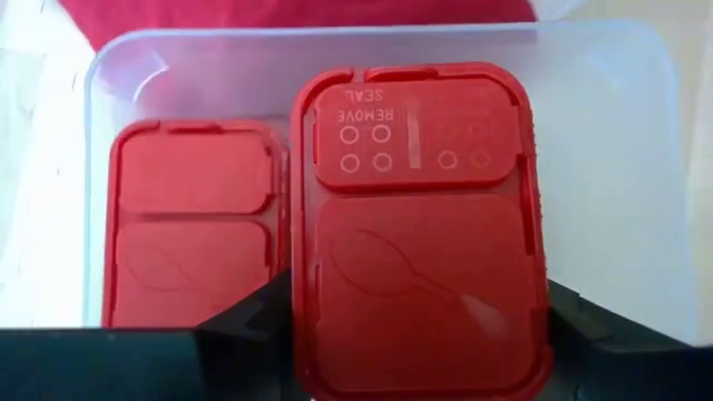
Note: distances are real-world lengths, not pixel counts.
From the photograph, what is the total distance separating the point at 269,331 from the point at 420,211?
0.035 meters

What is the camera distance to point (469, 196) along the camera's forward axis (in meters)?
0.069

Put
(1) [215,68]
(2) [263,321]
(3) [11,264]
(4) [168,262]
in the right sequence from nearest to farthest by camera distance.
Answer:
(2) [263,321] < (4) [168,262] < (1) [215,68] < (3) [11,264]

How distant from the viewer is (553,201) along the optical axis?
0.181 m

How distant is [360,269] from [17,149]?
0.201m

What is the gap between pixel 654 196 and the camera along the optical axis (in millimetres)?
184

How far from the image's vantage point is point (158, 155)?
9.2 cm

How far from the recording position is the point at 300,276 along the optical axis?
7.0cm

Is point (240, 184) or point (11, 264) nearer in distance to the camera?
point (240, 184)

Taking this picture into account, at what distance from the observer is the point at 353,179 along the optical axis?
0.227ft

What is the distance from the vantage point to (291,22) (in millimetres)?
139

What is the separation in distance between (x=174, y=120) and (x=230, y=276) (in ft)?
0.140

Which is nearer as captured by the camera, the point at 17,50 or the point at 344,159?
the point at 344,159

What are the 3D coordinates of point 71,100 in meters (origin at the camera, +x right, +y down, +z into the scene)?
(-0.142, -0.051, 0.176)

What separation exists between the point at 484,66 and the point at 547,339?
55 millimetres

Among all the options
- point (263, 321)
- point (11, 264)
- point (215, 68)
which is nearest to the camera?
point (263, 321)

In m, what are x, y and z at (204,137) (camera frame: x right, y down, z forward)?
(-0.040, -0.017, 0.093)

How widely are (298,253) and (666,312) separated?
0.205 m

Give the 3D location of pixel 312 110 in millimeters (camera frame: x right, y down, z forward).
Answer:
(-9, -19, 72)

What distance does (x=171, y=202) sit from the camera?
0.091 metres

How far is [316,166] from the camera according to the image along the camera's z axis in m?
0.070

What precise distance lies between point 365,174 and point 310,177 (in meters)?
0.011
